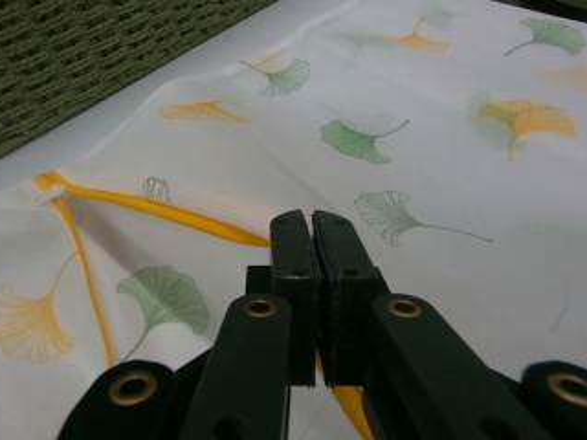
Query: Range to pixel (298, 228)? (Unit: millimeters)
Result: 101mm
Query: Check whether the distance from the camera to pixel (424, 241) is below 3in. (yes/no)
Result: No
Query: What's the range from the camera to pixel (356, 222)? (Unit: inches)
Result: 8.6in
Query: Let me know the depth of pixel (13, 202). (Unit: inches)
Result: 9.5in
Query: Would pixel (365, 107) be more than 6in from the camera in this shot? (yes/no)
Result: Yes
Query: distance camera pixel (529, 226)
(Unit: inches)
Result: 8.3in
